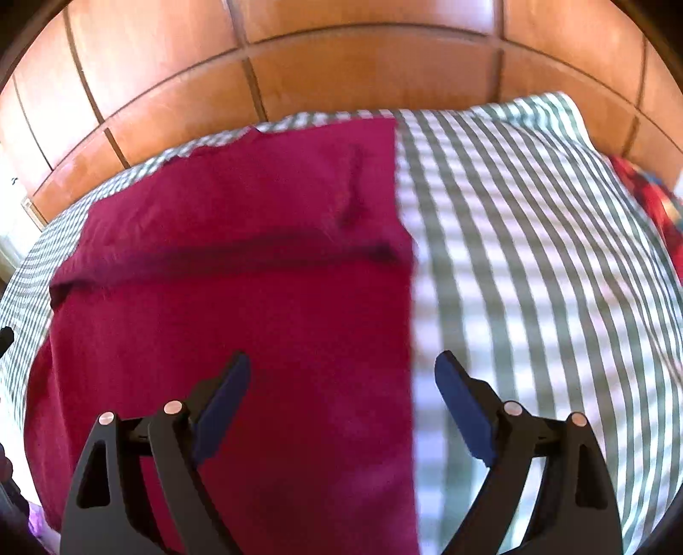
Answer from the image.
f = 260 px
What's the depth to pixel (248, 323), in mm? Depth: 144 millimeters.
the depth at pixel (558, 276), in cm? Around 14.6 centimeters.
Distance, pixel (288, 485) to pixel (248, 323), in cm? 9.1 centimeters or so.
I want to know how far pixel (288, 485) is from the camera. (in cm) About 9.6 centimeters.
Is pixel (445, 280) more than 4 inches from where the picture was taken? Yep.
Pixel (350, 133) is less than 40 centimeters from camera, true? Yep.
